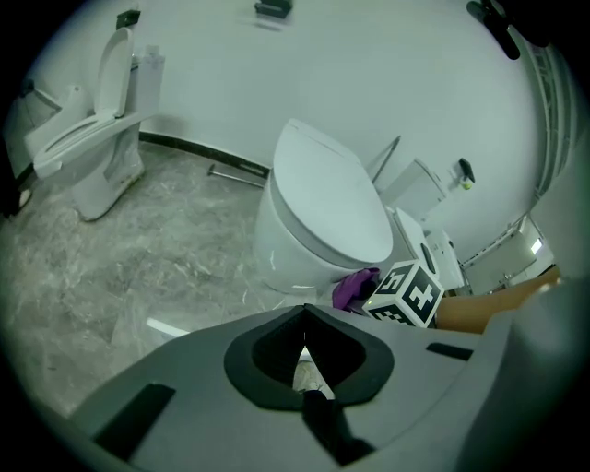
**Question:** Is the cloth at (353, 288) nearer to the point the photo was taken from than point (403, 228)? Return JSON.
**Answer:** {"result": true}

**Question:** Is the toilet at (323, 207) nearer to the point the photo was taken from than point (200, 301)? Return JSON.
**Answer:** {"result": true}

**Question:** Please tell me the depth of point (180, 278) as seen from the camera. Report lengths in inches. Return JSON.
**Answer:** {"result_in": 17.2}

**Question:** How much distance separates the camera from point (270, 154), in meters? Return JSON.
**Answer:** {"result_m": 0.899}

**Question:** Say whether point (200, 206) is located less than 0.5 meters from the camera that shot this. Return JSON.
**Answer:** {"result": false}

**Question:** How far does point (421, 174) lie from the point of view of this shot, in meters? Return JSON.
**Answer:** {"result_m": 0.582}

